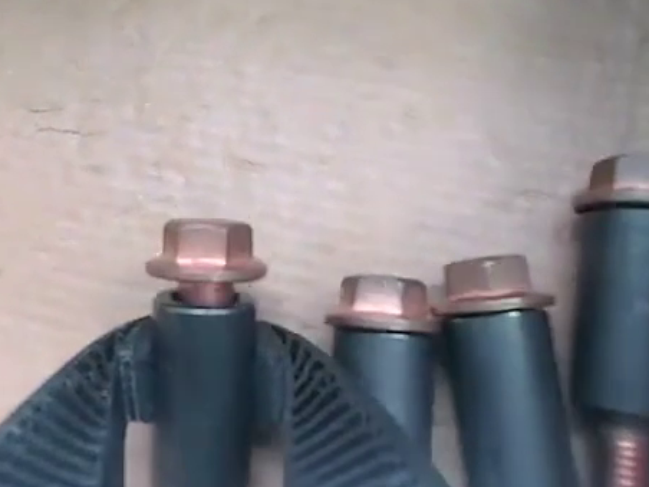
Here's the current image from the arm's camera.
[request] How wide should I open the fingers to get around the bare copper bolt at 381,303 in centimetres?
[reply] 1.0 centimeters.
[request] Along whichever side is longest, how long is the bare copper bolt at 381,303 in centimetres?
[reply] 1.8 centimeters.
[request] The bare copper bolt at 381,303 is how far from the camera?
a: 21.3 centimeters
b: 7.5 centimeters
c: 4.5 centimeters
d: 12.7 centimeters
[reply] d
[request] Where along the depth axis is the box at 384,68, counting from the camera?
a: 15.3 centimeters
b: 2.9 centimeters
c: 5.0 centimeters
d: 8.8 centimeters
[reply] a
